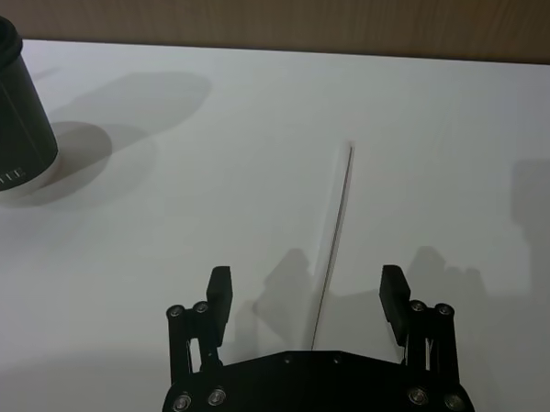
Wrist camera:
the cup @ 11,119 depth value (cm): 21.3
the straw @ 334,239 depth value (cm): 23.2
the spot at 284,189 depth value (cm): 26.1
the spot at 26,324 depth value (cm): 19.6
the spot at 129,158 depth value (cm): 28.0
